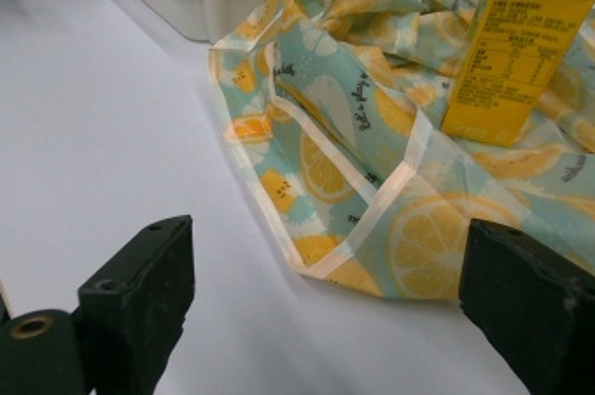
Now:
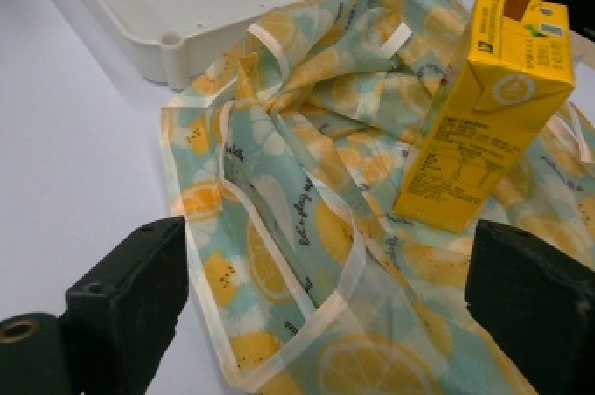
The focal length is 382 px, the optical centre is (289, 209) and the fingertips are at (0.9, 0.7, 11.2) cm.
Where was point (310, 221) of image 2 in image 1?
[370, 103]
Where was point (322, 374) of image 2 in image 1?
[394, 250]
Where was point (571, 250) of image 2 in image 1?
out of view
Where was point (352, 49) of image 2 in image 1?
out of view
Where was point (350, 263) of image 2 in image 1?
[416, 130]
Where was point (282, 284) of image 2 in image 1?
[342, 181]
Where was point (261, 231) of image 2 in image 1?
[316, 137]
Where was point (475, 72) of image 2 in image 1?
out of view
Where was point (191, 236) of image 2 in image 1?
[245, 155]
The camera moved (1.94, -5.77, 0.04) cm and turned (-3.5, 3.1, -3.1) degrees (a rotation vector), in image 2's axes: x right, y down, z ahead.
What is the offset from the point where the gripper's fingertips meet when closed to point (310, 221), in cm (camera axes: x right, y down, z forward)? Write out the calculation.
Same point in image 1: (370, 103)
Lens distortion: small
Without the rotation = (370, 103) rotated by (3.5, -3.1, 3.1) degrees = (356, 83)
Parallax in y = 83 − 221 = -138 px
Pixels from centre = 83 − 209 = -126 px
Depth = (focal length × move down − pixels from centre × move ahead) ÷ parallax = (382 × (-5.77) − (-126) × 0.04) ÷ (-138) = (-2204.14 − (-5.04)) ÷ (-138) = -2199.1 ÷ (-138) = 15.9 cm
Right of the camera = (x − centre x) × depth ÷ focal length = (310 − 289) × 15.9 ÷ 382 = 0.9 cm
Down from the camera = (y − centre y) × depth ÷ focal length = (221 − 209) × 15.9 ÷ 382 = 0.5 cm
Offset = (right, down, depth) − fingertips = (0.9, 0.5, 15.9) − (0.9, 0.7, 11.2) = (0.0, -0.2, 4.7) cm
Is that point where the fingertips would close? no
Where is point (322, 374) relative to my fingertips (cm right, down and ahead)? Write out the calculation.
Same point in image 1: (394, 250)
Lens distortion: small
Without the rotation = (394, 250) rotated by (3.5, -3.1, 3.1) degrees = (370, 231)
Parallax in y = 231 − 374 = -143 px
Pixels from centre = 231 − 209 = 22 px
Depth = (focal length × move down − pixels from centre × move ahead) ÷ parallax = (382 × (-5.77) − 22 × 0.04) ÷ (-143) = (-2204.14 − 0.88) ÷ (-143) = -2205.02 ÷ (-143) = 15.4 cm
Right of the camera = (x − centre x) × depth ÷ focal length = (322 − 289) × 15.4 ÷ 382 = 1.3 cm
Down from the camera = (y − centre y) × depth ÷ focal length = (374 − 209) × 15.4 ÷ 382 = 6.7 cm
Offset = (right, down, depth) − fingertips = (1.3, 6.7, 15.4) − (0.9, 0.7, 11.2) = (0.4, 6.0, 4.2) cm
Is that point where the fingertips would close? no
